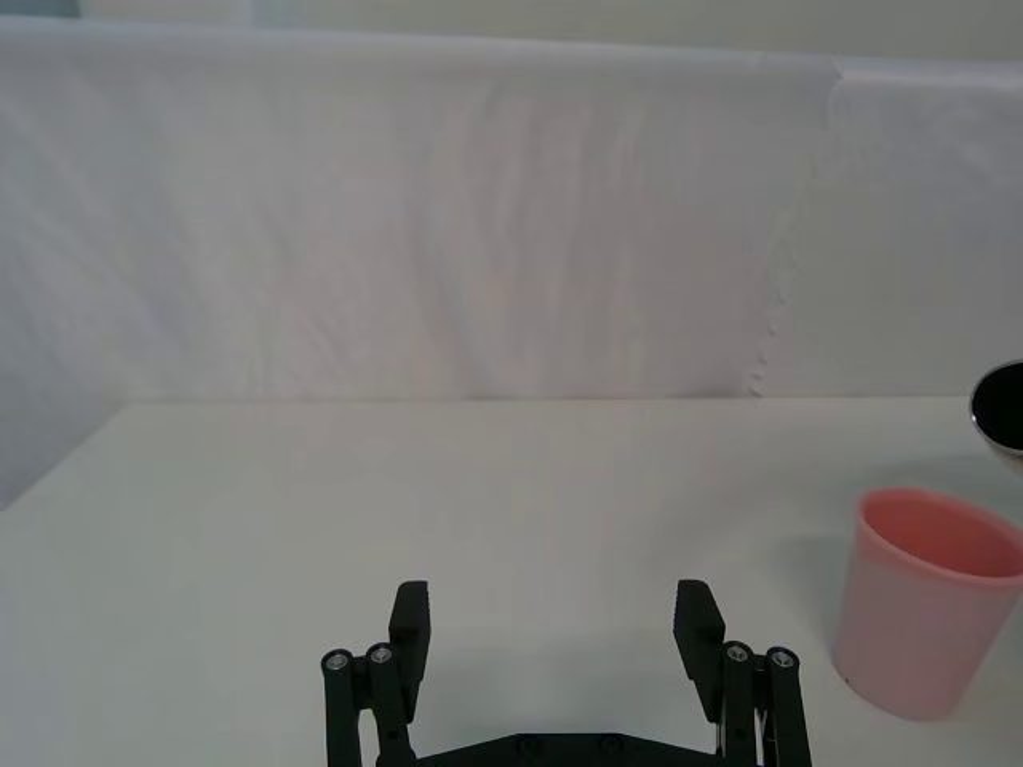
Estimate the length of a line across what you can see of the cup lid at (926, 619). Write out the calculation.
Physical size ≈ 10.8 cm
Opposite edges: (909, 719), (949, 497)
Size in the image = √((949 - 909)² + (719 - 497)²) = 226 px
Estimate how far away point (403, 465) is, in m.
0.499
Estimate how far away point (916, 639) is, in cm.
28.1
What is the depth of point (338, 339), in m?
0.573
